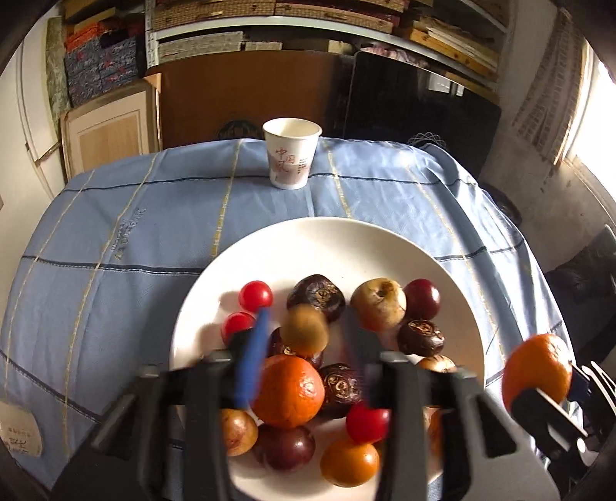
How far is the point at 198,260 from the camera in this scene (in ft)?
0.747

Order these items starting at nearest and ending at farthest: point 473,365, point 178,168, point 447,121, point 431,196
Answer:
1. point 473,365
2. point 178,168
3. point 431,196
4. point 447,121

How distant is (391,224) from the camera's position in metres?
0.295

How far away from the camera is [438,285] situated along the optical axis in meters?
0.206

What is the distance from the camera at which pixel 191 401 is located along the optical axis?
54mm

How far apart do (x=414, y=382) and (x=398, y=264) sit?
7.01 inches

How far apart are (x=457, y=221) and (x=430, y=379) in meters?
0.330

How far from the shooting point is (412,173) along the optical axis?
391 millimetres

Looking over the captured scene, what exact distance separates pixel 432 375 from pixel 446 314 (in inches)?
6.14

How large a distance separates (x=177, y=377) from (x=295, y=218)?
233 millimetres

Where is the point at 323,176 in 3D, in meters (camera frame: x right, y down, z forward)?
(0.028, -0.116, 0.338)

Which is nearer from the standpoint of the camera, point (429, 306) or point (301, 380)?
point (301, 380)

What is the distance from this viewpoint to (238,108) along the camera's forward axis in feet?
2.918

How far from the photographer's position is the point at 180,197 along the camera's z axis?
0.944 feet

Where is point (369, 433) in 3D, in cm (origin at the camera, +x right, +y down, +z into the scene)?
(3.8, 10.5, 10.6)

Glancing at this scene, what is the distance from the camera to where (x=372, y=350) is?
83 millimetres

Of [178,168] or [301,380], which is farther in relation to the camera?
[178,168]

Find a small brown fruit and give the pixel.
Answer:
(305, 330)
